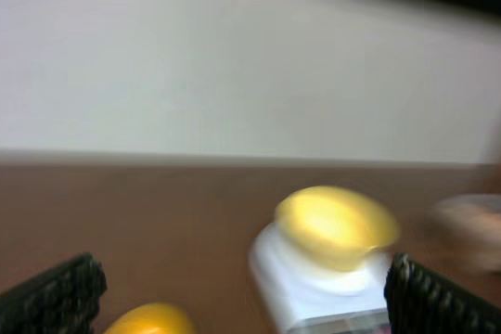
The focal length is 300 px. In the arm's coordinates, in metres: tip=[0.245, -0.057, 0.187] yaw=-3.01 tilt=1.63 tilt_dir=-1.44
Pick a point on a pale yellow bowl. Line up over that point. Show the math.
Pale yellow bowl: pixel (335, 223)
Going straight down, the gripper lands: below the image
Offset right in the image ≈ 0.140 m
Offset up in the image ≈ 0.267 m
Image right, in the arm's axes = (cos(yaw), sin(yaw)) = (cos(-3.01), sin(-3.01)) = (-0.991, -0.131)
Image up, in the arm's axes = (-sin(yaw), cos(yaw)) = (0.131, -0.991)
Move = offset right * image right + offset up * image up = 0.140 * (-0.991, -0.131) + 0.267 * (0.131, -0.991) = (-0.104, -0.283) m
New position = tip + move = (0.245, -0.057) + (-0.104, -0.283) = (0.141, -0.340) m
Length of the move = sqrt((-0.104)^2 + (-0.283)^2) = 0.302 m
Lined up before the move (within 0.02 m)? 0.302 >= 0.02, so no
